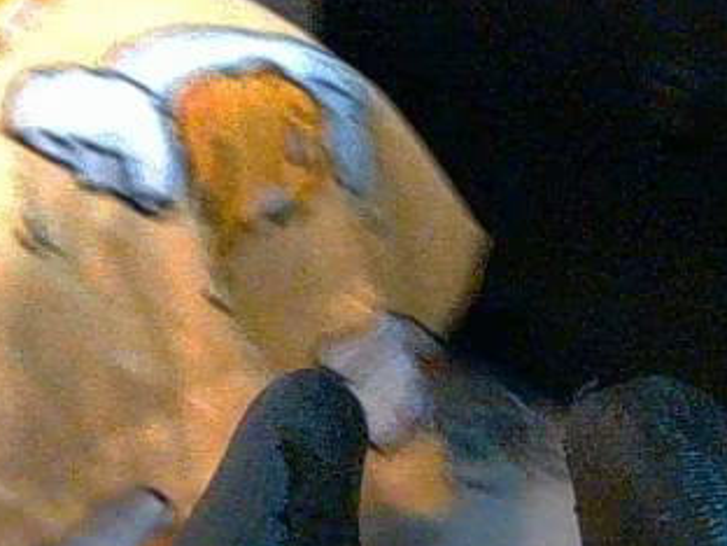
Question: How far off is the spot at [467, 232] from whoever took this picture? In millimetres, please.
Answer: Approximately 869 millimetres.

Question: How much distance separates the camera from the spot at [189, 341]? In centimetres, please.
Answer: Approximately 60.8 centimetres.

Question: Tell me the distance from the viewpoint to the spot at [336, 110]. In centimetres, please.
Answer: Approximately 71.1 centimetres.

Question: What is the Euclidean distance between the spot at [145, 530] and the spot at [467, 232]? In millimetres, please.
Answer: Approximately 402 millimetres.

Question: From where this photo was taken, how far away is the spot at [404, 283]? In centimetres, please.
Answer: Approximately 78.6 centimetres.

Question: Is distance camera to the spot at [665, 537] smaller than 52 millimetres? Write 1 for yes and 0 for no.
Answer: 0

